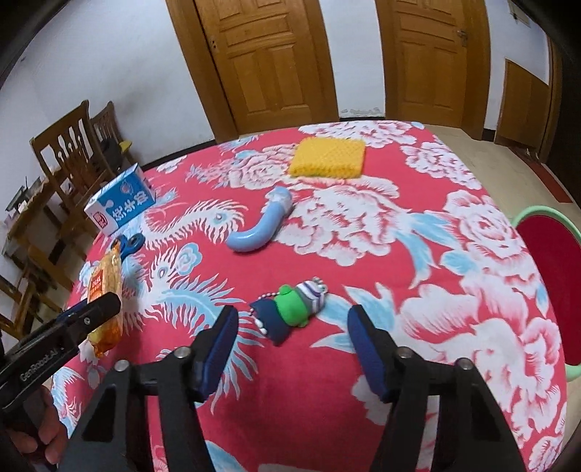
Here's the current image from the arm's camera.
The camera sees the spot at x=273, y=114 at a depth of 161.3 centimeters.
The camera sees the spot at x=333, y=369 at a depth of 11.5 centimeters.
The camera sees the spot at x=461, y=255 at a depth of 13.8 centimeters.
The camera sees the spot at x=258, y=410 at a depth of 10.7 centimeters.
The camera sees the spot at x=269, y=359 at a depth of 12.7 centimeters.
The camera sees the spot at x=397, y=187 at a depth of 19.9 centimeters.
